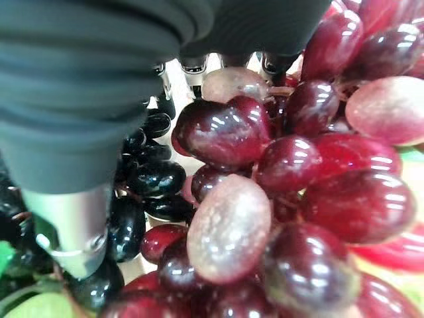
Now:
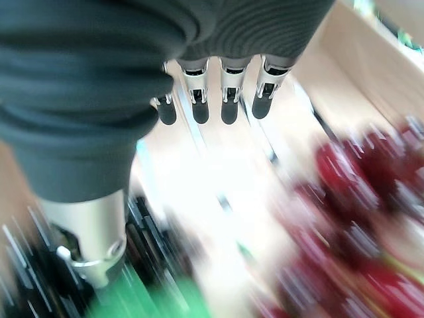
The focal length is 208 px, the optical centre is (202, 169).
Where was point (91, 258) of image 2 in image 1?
on the gripper
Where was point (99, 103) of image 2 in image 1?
on the gripper
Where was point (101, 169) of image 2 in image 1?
on the gripper
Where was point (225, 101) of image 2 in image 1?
moved
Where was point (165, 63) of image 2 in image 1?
on the gripper
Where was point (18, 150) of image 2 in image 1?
on the gripper
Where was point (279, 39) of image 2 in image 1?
on the gripper
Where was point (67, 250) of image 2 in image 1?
on the gripper
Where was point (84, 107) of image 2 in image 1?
on the gripper
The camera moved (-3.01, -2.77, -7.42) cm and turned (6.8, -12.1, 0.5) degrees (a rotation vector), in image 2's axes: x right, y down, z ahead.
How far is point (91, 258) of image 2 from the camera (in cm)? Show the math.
Same point in image 1: it moves with the camera, so can't triangulate
Depth by eye ≈ 10.0 cm
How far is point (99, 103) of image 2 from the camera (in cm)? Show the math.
Same point in image 1: it moves with the camera, so can't triangulate
Depth by eye ≈ 5.4 cm
